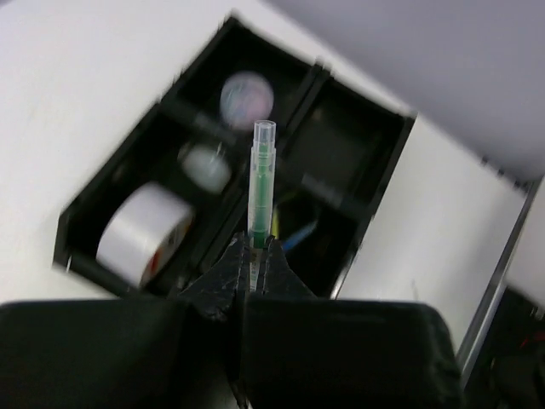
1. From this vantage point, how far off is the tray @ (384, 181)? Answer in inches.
13.8
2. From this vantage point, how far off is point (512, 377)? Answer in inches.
13.3
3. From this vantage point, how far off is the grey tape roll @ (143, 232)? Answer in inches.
11.0
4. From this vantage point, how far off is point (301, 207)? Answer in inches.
14.0
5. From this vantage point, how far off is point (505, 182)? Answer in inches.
18.8
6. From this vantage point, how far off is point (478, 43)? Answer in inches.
15.9
